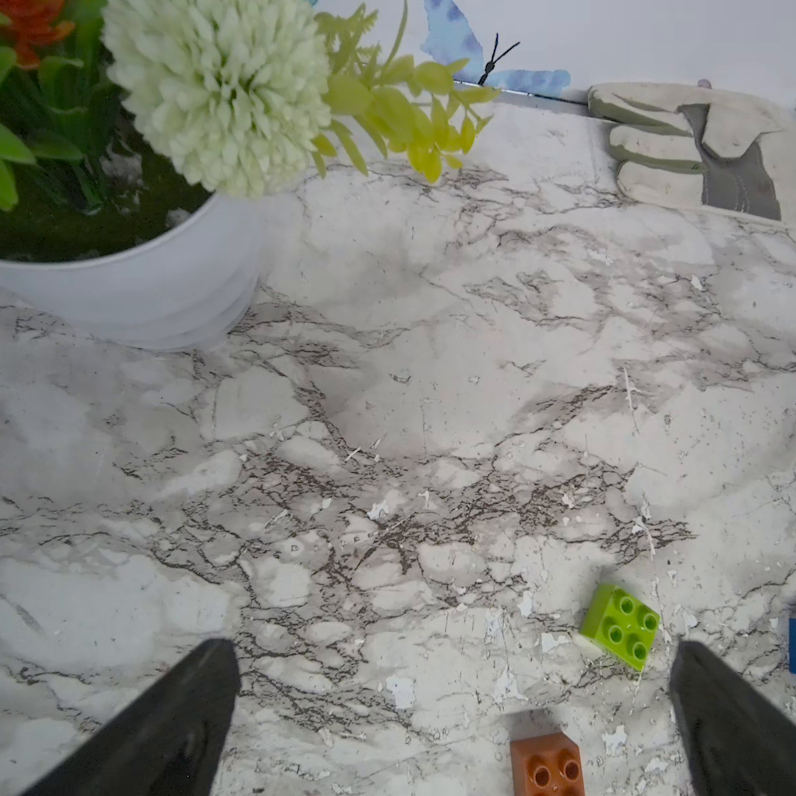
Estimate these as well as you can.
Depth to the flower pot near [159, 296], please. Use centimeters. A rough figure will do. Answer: 18 centimeters
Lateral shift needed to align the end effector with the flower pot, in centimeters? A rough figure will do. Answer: Left 12 centimeters
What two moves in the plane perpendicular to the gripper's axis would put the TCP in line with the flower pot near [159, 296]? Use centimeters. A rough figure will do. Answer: Left 12 centimeters, up 4 centimeters
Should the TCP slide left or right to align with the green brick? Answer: Right
